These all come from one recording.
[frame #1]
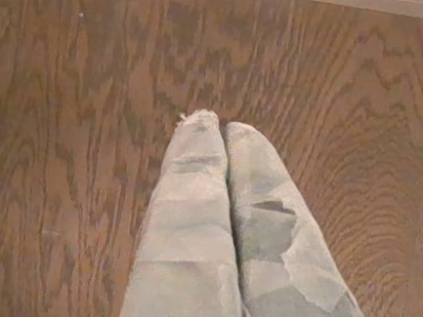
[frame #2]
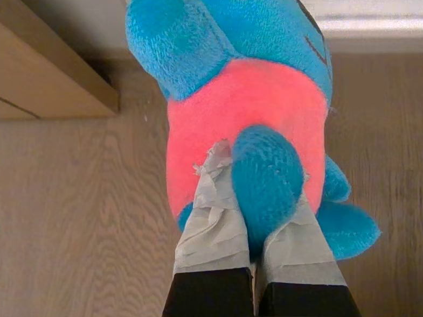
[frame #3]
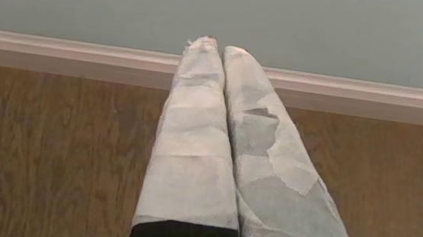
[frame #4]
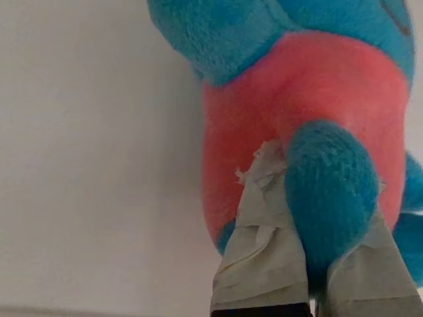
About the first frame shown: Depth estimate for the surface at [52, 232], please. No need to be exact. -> 22 inches.
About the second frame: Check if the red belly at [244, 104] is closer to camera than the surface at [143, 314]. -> Yes.
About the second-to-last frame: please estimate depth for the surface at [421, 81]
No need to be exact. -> The camera is 27 inches from the surface at [421, 81].
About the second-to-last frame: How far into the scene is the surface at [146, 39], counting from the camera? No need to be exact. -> 26 inches, roughly.
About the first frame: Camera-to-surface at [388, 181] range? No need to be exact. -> Approximately 23 inches.
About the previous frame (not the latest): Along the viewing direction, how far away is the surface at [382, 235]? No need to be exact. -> Looks like 28 inches.
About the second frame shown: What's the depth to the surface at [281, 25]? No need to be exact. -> Roughly 5 inches.
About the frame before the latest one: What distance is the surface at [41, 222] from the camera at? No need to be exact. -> Roughly 26 inches from the viewpoint.
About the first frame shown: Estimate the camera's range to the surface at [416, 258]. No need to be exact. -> Looks like 23 inches.
